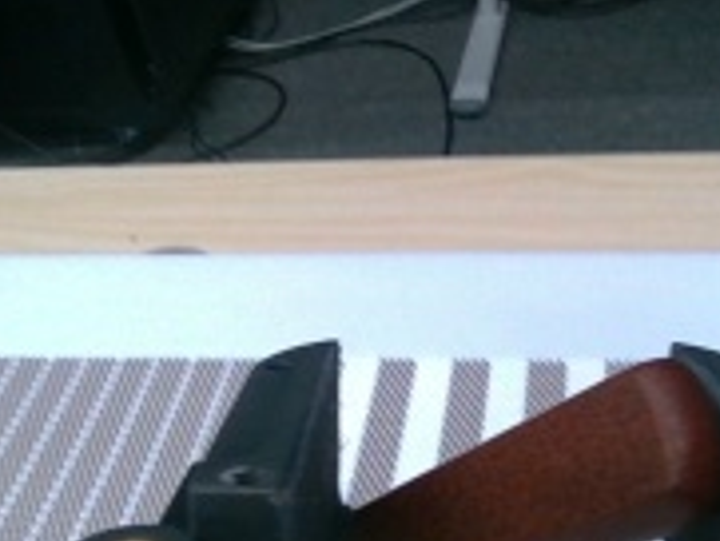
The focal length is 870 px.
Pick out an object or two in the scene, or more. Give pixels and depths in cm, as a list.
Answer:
- brown-handled knife (531,495): 9.1 cm

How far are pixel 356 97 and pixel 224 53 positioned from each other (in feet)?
1.294

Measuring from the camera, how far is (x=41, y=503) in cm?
24.8

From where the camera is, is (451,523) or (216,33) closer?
(451,523)

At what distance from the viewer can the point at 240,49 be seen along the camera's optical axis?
201.8cm

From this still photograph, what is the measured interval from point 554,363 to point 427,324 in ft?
0.144

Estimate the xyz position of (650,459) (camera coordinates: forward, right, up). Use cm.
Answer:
(8.2, 2.9, -1.9)

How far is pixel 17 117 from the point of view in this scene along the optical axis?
63.39 inches

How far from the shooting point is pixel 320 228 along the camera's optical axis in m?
0.359

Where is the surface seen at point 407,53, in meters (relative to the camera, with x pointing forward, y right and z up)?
(1.899, 0.107, 0.462)

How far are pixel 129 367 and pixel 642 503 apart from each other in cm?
22.6

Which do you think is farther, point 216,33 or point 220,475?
point 216,33

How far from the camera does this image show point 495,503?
94mm

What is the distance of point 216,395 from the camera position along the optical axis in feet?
0.880

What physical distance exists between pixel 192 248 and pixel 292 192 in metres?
0.051

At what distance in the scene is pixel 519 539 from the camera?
3.59 inches

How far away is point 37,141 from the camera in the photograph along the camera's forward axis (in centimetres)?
164.7

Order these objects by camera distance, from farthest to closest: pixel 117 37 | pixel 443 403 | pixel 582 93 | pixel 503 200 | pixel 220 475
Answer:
pixel 582 93
pixel 117 37
pixel 503 200
pixel 443 403
pixel 220 475
